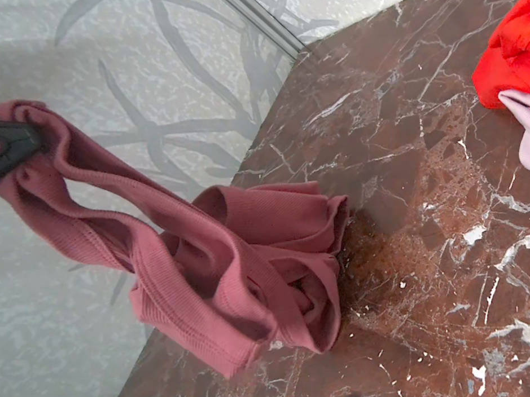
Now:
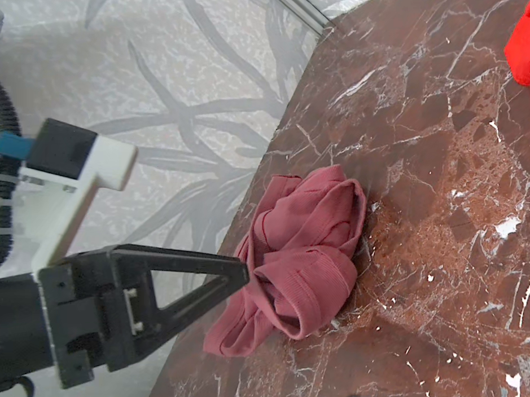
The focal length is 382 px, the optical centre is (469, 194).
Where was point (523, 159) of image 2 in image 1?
[488, 174]
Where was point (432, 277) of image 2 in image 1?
[404, 284]
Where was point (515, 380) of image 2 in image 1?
[481, 372]
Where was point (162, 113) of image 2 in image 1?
[131, 132]
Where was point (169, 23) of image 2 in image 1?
[142, 44]
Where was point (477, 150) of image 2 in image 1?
[447, 166]
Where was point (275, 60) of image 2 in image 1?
[249, 82]
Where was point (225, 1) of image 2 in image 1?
[200, 25]
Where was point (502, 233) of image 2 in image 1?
[469, 240]
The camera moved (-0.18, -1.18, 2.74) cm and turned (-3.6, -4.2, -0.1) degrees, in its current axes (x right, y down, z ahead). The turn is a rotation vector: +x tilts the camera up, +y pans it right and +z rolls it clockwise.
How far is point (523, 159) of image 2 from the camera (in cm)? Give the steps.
In image 1: (488, 174)
Lens distortion: small
With the camera's turn undone = (488, 174) rotated by (3.6, 4.2, 0.1) degrees = (516, 150)
Disparity in y = 150 - 159 = -9 px, too small to triangulate
Depth by eye ~ 30.6 cm
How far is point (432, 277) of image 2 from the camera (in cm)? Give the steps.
In image 1: (404, 284)
Lens distortion: small, but non-square pixels can throw off triangulation
Depth by eye ~ 31.5 cm
